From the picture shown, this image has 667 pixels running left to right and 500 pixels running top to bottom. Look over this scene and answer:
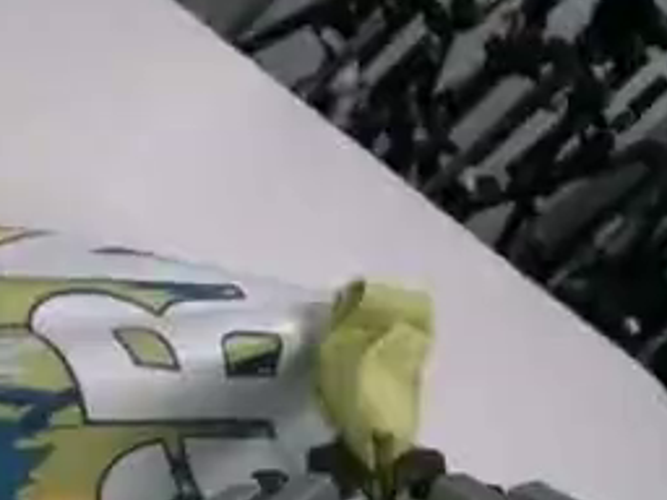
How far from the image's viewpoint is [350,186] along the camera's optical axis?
579 millimetres

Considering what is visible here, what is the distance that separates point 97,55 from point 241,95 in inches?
4.68

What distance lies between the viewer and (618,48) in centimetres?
127.3

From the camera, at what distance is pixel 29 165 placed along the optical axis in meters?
0.338

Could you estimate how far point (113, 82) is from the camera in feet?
1.418

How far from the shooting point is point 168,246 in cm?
37.0

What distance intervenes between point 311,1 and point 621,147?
603mm

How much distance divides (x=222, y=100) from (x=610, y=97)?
42.18 inches

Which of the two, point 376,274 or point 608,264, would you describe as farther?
point 608,264

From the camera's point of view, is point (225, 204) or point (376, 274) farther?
point (376, 274)

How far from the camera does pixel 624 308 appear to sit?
1398 mm

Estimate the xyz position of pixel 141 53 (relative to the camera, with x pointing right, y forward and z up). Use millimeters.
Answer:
(-107, 477, 110)

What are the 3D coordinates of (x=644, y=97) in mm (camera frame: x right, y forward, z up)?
(556, 1541, 273)

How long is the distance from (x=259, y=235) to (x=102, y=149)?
93 mm

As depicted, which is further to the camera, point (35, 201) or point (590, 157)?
point (590, 157)

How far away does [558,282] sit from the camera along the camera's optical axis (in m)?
1.416

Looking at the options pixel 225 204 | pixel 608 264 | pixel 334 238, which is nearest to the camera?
pixel 225 204

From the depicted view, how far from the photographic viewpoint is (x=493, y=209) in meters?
1.554

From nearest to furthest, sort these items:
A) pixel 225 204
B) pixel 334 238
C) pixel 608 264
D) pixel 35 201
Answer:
1. pixel 35 201
2. pixel 225 204
3. pixel 334 238
4. pixel 608 264

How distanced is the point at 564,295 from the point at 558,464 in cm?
93.4

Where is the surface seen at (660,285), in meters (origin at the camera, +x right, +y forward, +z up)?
(0.580, 1.530, -0.062)

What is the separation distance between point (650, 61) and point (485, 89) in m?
0.365

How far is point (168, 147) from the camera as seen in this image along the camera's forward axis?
16.94 inches
